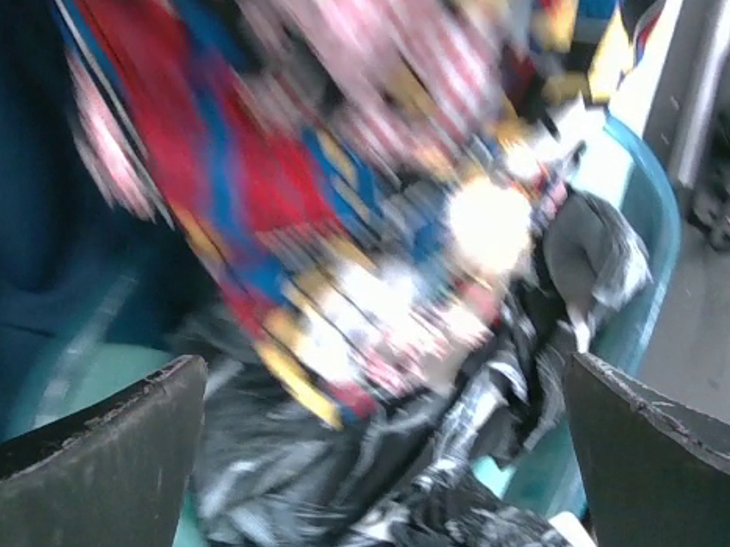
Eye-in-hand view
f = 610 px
Q1. Work out whether pixel column 97, row 207 or pixel column 0, row 475 is the more distant one.
A1. Pixel column 97, row 207

Q2. Estimate the camera's range to pixel column 558, row 330. (Unit: centimetres)
A2. About 32.9 centimeters

Q3. Need the farther of pixel column 460, row 477 and pixel column 74, row 136 from the camera.
A3. Pixel column 460, row 477

